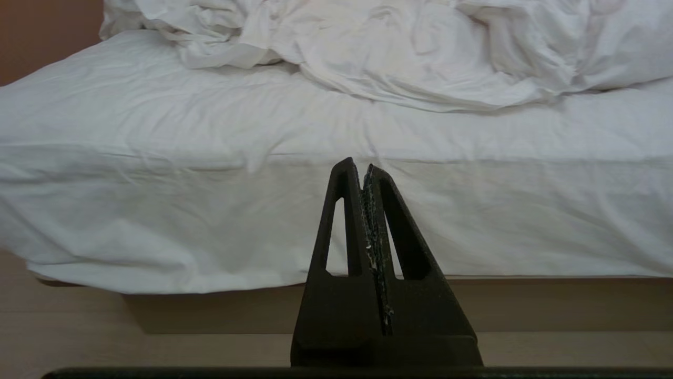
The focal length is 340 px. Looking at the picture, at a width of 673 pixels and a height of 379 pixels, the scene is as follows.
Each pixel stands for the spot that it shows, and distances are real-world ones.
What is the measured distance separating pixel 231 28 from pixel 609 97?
2.236 ft

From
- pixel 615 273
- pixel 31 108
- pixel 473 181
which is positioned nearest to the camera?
pixel 473 181

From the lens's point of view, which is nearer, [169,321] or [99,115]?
[99,115]

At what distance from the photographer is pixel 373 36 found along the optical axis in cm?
60.6

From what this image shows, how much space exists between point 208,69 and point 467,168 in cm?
48.8

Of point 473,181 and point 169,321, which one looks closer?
point 473,181

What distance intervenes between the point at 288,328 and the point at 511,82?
26.57 inches

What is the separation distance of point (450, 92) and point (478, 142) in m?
0.083

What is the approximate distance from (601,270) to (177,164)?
68.6cm

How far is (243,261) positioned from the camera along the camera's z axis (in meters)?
0.549

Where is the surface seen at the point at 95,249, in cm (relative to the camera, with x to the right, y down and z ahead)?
(-38.2, 9.1, 53.8)

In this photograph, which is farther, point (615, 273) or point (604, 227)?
point (615, 273)

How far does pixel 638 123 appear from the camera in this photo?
1.588 feet

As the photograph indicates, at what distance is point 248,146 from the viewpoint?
47.4 cm

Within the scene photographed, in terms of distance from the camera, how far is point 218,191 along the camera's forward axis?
1.625 ft

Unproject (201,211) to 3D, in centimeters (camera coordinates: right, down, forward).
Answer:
(-20.5, 2.8, 51.5)

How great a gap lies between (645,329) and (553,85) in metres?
0.731

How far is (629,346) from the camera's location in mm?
792

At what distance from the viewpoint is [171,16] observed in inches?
27.58

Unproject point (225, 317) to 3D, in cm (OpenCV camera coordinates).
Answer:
(-25.0, 28.2, 76.6)

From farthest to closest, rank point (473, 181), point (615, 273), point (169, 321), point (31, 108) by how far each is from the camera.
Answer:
point (169, 321)
point (615, 273)
point (31, 108)
point (473, 181)

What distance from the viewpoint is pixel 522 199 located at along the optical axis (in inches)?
19.19

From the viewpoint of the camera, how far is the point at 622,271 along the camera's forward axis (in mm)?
555
